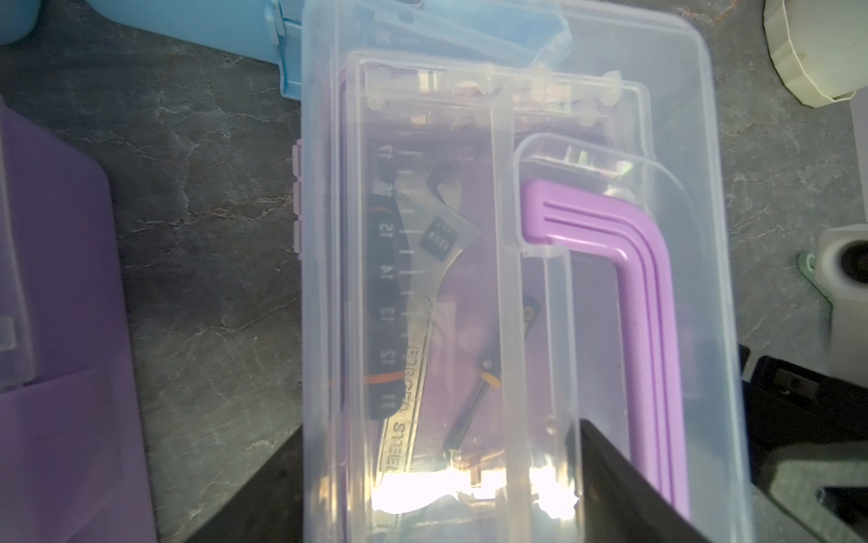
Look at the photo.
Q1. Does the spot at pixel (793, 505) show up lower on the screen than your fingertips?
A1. Yes

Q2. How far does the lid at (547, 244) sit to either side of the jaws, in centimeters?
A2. Right by 2.9 cm

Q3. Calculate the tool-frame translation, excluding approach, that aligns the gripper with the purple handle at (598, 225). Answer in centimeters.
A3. Right by 4.3 cm; up by 6.1 cm

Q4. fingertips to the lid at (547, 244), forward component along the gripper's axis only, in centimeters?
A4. 1.2 cm

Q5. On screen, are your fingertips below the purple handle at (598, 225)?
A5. Yes

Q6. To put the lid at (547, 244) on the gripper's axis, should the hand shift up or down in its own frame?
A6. Up

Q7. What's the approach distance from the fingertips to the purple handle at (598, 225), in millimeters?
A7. 15 mm

